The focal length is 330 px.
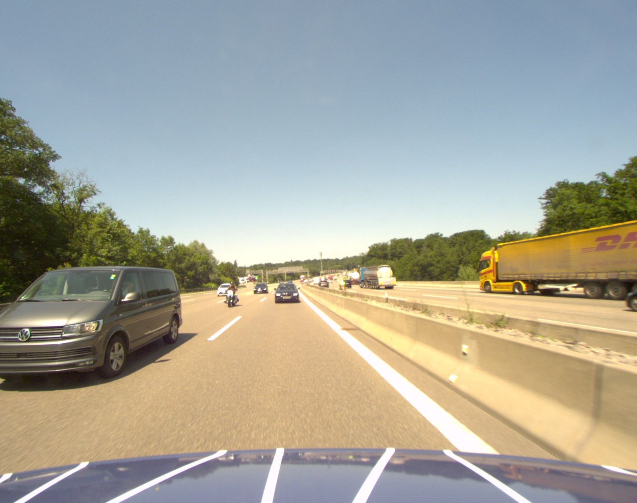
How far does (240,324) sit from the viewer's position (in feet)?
40.7

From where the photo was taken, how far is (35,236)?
3638cm

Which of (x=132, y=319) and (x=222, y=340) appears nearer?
(x=132, y=319)

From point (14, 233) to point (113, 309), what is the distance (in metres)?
49.2

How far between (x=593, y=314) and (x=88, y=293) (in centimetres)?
1745

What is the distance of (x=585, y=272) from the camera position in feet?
67.9

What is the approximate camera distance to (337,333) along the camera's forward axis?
9.90 m

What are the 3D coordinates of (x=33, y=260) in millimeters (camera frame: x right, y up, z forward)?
(-35495, -1107, 36411)

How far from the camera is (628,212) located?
5808 centimetres

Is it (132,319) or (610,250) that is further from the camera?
(610,250)

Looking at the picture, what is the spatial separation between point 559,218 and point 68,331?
244 ft

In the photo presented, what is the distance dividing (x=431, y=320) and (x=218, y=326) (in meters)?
7.47

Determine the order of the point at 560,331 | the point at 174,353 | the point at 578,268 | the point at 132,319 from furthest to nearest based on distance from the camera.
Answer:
the point at 578,268 → the point at 560,331 → the point at 174,353 → the point at 132,319

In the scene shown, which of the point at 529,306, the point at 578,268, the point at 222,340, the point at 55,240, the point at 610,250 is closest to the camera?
the point at 222,340

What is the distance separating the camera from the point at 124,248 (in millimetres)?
45219

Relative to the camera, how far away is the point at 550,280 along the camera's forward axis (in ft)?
79.8

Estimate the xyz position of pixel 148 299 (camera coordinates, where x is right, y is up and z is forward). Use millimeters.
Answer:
(-3687, -1025, 6499)

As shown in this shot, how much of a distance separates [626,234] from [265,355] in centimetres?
2034

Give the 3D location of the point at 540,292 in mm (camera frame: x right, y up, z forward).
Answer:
(14752, -2970, 24046)

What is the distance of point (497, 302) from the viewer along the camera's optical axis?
2071cm

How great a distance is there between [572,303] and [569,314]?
5.40 meters

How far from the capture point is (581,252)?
2109 cm
